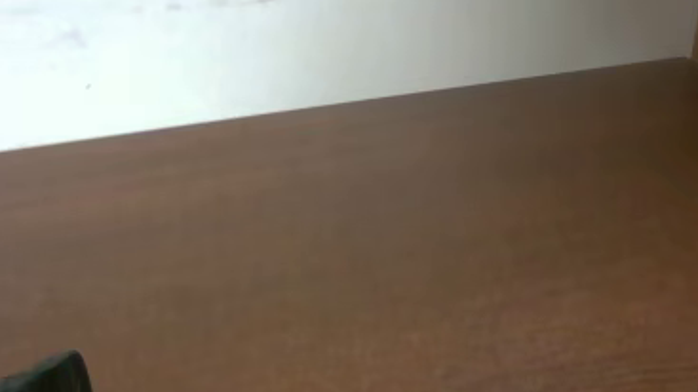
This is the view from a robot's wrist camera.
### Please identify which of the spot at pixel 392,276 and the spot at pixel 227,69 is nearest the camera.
spot at pixel 392,276

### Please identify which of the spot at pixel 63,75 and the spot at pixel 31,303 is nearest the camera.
spot at pixel 31,303

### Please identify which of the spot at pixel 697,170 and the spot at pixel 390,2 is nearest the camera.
spot at pixel 697,170

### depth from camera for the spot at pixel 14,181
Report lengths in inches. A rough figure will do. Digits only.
21

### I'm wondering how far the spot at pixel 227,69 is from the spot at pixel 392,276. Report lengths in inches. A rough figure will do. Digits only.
12

